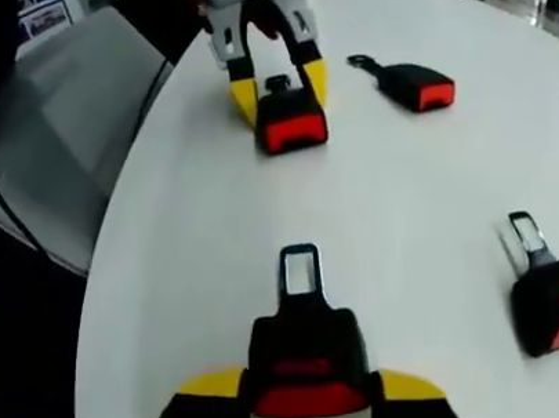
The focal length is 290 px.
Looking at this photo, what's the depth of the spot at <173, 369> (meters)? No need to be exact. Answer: 0.13 meters
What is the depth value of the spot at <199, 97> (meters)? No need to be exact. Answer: 0.34 meters
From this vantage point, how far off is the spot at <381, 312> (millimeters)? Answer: 134 millimeters
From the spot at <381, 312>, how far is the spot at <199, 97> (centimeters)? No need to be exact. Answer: 32 centimeters
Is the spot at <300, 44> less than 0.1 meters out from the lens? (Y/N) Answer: N
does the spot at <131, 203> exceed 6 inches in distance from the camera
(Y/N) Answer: Y
